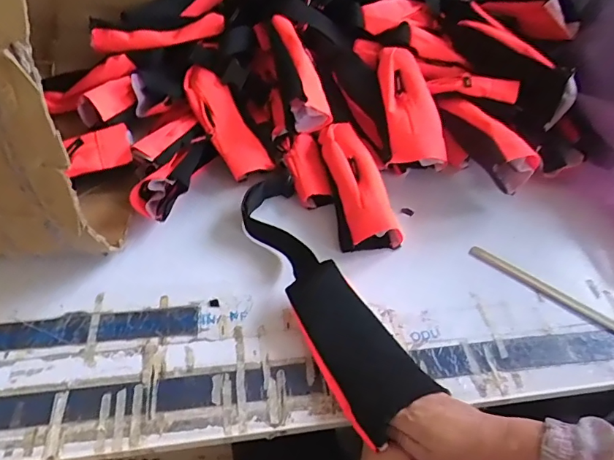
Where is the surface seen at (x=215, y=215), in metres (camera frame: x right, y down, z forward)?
(-0.138, -0.022, 0.726)

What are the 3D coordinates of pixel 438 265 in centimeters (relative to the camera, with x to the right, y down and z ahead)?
(18.5, 5.0, 67.8)

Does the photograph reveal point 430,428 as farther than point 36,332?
No

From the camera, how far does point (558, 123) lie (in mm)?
797

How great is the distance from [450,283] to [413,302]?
2.66 inches

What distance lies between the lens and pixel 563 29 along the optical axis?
0.884 metres

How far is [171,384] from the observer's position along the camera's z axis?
0.551 metres

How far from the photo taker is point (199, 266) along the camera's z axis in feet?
2.169

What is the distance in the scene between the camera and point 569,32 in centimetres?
89.0

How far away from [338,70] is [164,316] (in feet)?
1.566

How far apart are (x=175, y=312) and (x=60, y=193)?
0.199 m

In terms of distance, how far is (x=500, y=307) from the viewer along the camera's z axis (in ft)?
2.094

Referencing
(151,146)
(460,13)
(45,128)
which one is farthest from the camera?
(460,13)

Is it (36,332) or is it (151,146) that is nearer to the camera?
(36,332)

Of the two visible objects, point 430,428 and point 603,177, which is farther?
point 603,177

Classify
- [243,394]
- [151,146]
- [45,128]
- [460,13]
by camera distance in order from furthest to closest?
[460,13], [151,146], [243,394], [45,128]

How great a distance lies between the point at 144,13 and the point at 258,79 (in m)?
0.256

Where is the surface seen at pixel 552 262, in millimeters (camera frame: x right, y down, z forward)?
(356, 47, 697)

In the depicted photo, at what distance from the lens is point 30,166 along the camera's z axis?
0.467 m

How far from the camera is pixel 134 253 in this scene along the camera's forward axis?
0.653 metres

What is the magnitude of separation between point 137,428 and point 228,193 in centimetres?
36.2

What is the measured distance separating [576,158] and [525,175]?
14.5 centimetres

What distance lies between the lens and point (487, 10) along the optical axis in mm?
877
